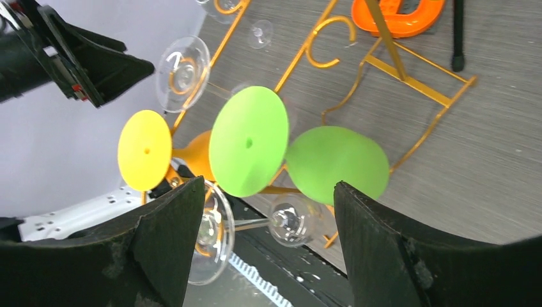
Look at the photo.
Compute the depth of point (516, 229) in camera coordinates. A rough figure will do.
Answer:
about 0.37 m
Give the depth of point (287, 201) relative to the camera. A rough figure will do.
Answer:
about 0.30 m
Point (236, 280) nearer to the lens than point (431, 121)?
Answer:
no
